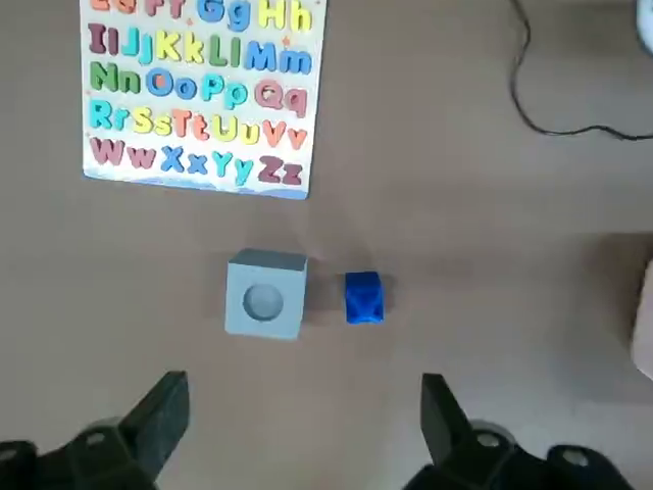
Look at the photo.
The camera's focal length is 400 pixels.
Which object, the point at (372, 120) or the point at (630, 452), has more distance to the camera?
point at (630, 452)

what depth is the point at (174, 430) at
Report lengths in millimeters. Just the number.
133

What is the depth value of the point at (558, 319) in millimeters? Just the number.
556

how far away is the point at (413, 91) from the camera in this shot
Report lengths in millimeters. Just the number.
493

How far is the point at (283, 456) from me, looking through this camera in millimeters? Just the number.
617

